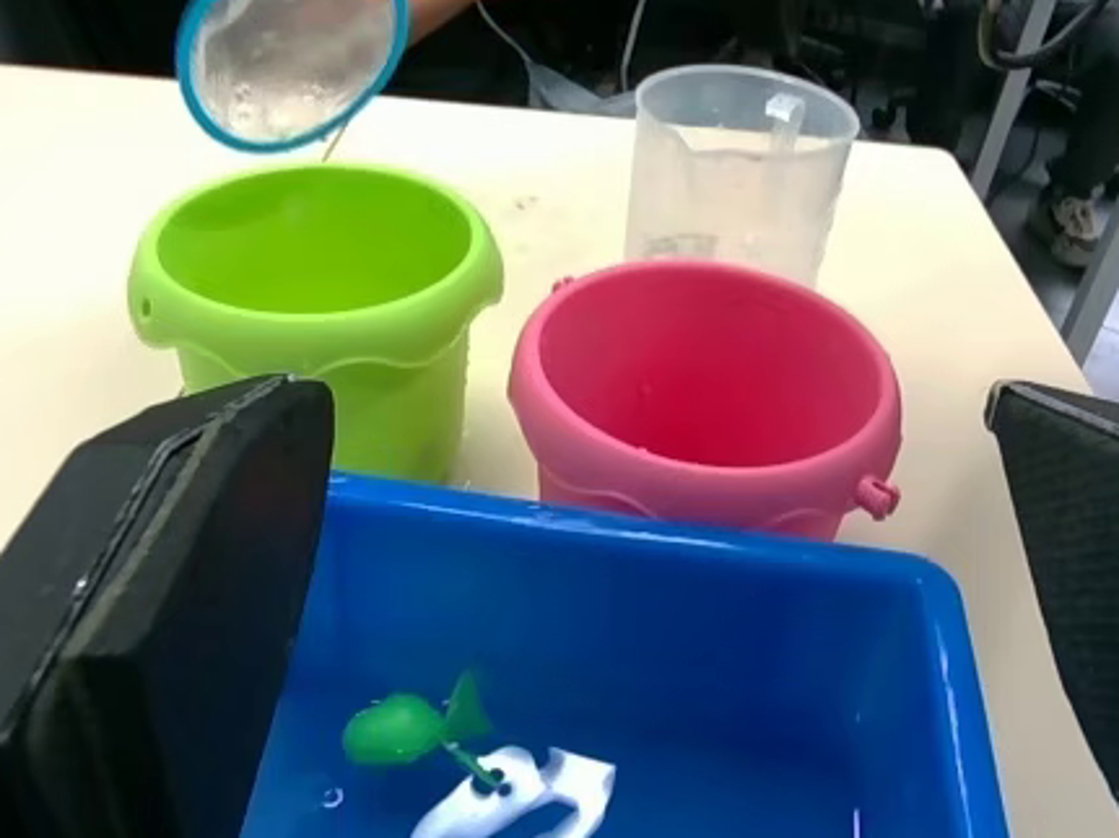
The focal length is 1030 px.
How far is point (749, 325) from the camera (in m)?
0.337
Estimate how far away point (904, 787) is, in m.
0.219
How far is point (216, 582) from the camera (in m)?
0.066
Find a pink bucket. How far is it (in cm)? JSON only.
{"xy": [691, 393], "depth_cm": 34.8}
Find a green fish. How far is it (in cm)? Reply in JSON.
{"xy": [403, 730], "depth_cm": 24.6}
